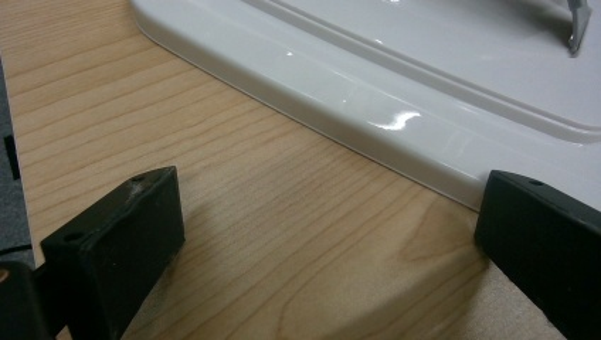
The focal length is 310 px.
Question: At what distance from the camera does pixel (243, 172) appear? Round it.
Answer: 11 cm from the camera.

Question: Could you work out the distance between pixel (526, 95) and pixel (336, 166)? Round it.
Answer: Roughly 7 cm.

Question: Checking: how far is pixel (434, 108) from pixel (243, 172)? Round it.
Answer: Roughly 7 cm in a straight line.

Question: Give me the range from the camera to pixel (253, 118). Round it.
Answer: About 12 cm from the camera.

Question: Now find how far pixel (253, 118) is from pixel (236, 315). Round it.
Answer: 7 cm or so.

